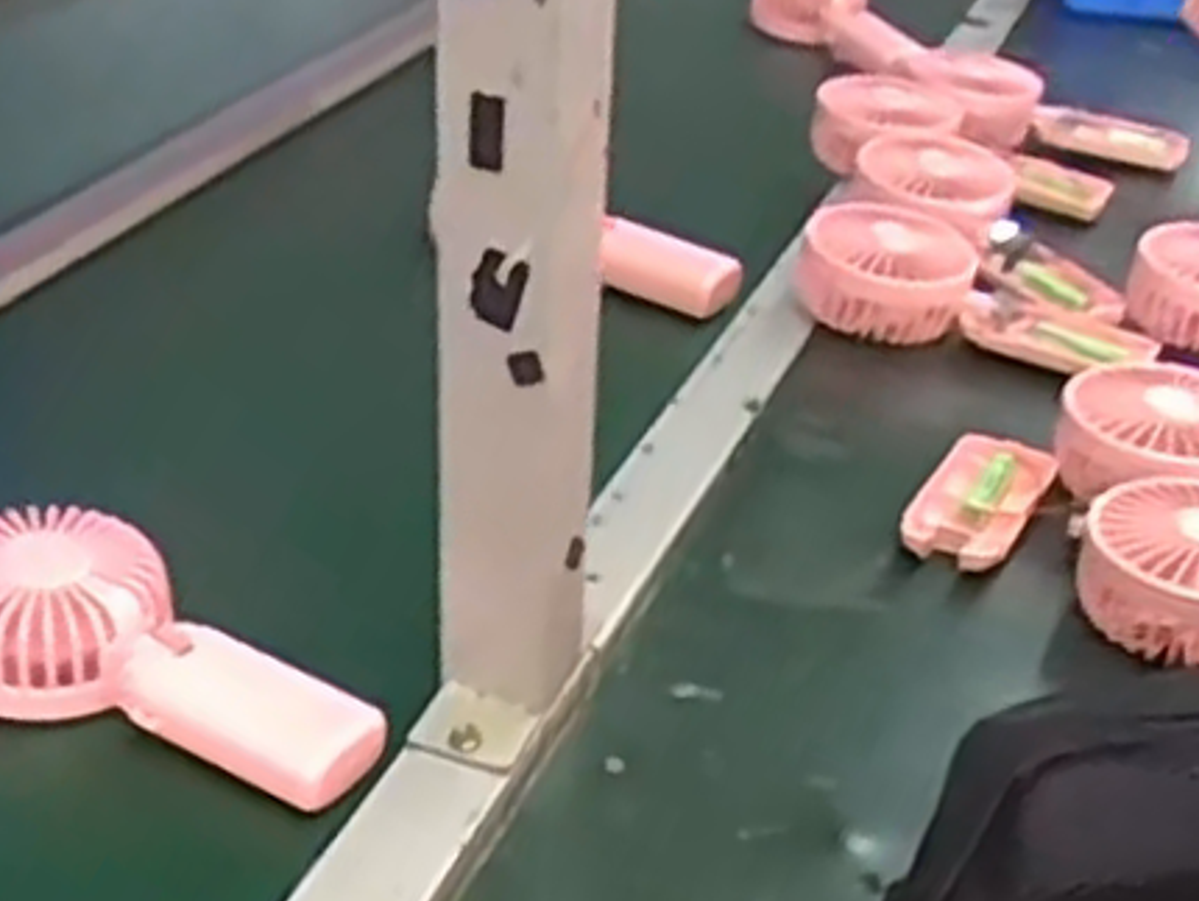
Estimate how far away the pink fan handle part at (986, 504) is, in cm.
72.2
